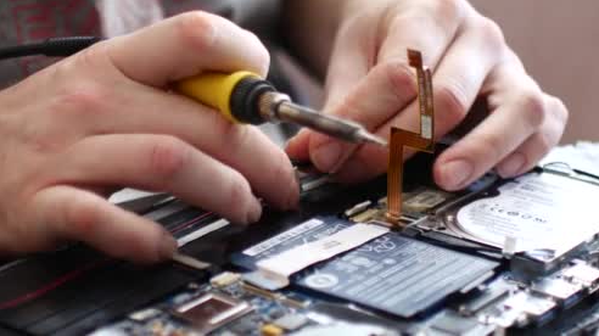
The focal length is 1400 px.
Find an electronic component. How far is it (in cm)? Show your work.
Location: (397, 275)
Edges: (295, 280), (497, 266)
Size in the image = √((497 - 295)² + (280 - 266)²) = 202 px
Physical size ≈ 6.6 cm
Distance from the camera = focal length · physical size / size in the image = 1400 · 6.6 / 202 = 45.7 cm
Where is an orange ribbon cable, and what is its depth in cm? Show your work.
Location: (409, 139)
Edges: (390, 223), (419, 51)
Size in the image = √((419 - 390)² + (223 - 51)²) = 174 px
Physical size ≈ 6.5 cm
Distance from the camera = focal length · physical size / size in the image = 1400 · 6.5 / 174 = 52.3 cm
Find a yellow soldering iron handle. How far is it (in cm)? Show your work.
Location: (213, 89)
Edges: (174, 88), (259, 78)
Size in the image = √((259 - 174)² + (88 - 78)²) = 86 px
Physical size ≈ 3.0 cm
Distance from the camera = focal length · physical size / size in the image = 1400 · 3.0 / 86 = 48.8 cm
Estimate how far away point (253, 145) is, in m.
0.502
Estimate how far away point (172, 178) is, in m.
0.486
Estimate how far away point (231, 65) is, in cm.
49.0
